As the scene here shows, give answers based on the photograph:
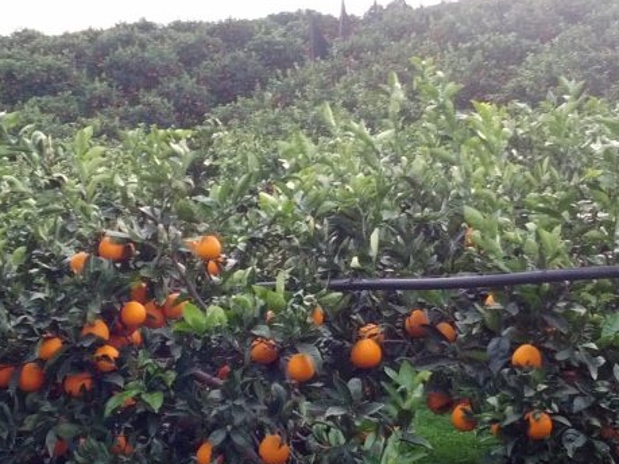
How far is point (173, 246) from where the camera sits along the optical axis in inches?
97.7

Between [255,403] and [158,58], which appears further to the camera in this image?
[158,58]

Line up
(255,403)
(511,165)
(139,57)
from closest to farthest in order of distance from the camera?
(255,403) → (511,165) → (139,57)

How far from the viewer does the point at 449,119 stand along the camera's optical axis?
3234 millimetres

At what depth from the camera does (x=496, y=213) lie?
255cm

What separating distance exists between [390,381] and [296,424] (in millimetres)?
403

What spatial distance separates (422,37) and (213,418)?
12923mm

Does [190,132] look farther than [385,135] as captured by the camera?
No

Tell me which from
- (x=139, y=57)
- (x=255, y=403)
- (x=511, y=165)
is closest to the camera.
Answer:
(x=255, y=403)

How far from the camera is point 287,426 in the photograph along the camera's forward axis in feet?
7.79

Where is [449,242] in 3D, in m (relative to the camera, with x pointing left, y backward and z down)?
(-0.39, -2.76, 0.03)

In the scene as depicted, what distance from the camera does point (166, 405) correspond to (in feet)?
8.24

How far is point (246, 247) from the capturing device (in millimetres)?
2712

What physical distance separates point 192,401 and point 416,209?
33.0 inches

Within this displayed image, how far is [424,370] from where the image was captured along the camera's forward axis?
2.38 metres

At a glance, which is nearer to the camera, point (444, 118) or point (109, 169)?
point (109, 169)

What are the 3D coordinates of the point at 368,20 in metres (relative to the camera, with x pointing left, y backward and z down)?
(-1.04, -17.39, -3.72)

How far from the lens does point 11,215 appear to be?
263 cm

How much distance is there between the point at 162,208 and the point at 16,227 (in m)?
0.45

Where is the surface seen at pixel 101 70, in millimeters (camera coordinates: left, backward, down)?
(3300, -15472, -2561)

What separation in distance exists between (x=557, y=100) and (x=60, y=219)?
845 centimetres

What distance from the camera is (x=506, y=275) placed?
2.19 meters

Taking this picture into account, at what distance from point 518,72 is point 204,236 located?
9.70 m
